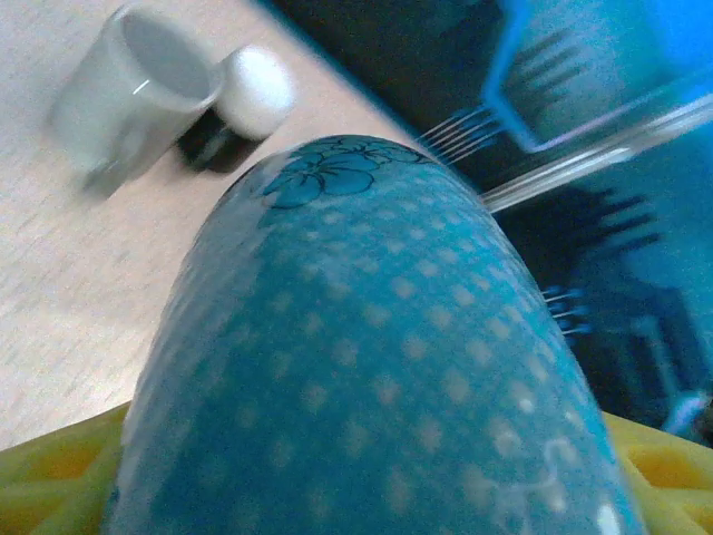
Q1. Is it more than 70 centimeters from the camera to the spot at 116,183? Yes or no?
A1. no

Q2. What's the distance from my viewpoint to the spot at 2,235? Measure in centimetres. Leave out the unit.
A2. 28.3

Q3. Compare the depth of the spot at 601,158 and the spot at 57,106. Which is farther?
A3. spot at 601,158

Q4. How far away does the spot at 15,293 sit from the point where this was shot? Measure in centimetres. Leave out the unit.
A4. 27.8

